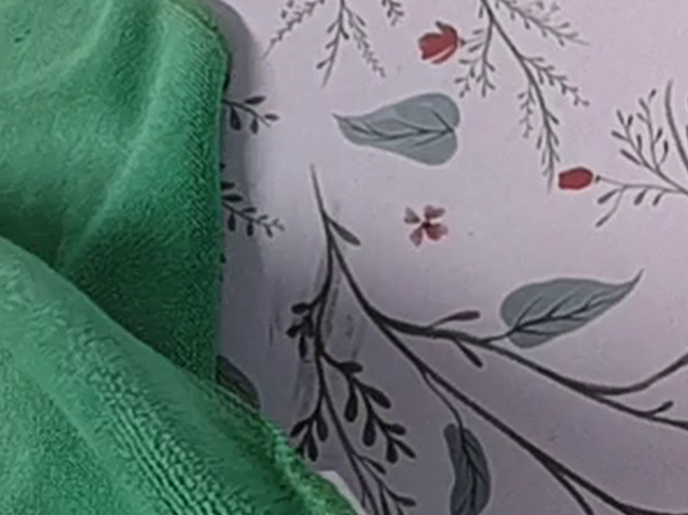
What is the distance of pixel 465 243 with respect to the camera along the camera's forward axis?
0.185m

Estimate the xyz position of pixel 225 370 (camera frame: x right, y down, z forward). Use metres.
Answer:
(-0.031, 0.029, 0.202)

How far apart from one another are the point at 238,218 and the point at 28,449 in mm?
89

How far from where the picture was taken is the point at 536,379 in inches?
6.76

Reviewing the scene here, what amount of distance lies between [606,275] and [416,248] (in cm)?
4.6

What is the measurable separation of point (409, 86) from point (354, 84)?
1.6cm

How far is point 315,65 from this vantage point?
0.699 ft

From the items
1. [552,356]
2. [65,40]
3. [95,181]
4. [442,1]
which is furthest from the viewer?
[65,40]

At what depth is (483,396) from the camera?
175mm

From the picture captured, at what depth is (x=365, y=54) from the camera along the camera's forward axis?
208 millimetres

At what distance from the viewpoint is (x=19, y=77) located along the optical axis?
10.11 inches

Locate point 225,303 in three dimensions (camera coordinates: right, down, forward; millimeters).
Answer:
(-31, 12, 206)

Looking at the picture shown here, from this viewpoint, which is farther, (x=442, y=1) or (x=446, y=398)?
(x=442, y=1)

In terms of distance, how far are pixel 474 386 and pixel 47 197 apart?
147 mm

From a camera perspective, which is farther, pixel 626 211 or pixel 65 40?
pixel 65 40

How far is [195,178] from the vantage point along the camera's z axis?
21.0 centimetres

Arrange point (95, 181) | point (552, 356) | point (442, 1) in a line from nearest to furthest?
point (552, 356) < point (442, 1) < point (95, 181)

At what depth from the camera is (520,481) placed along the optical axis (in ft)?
0.550

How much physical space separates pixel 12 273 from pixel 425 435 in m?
0.112

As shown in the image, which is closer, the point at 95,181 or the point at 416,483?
the point at 416,483

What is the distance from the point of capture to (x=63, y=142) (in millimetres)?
241

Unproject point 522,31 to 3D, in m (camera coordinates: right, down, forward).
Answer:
(0.045, -0.058, 0.192)

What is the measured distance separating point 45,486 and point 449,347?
0.387 ft
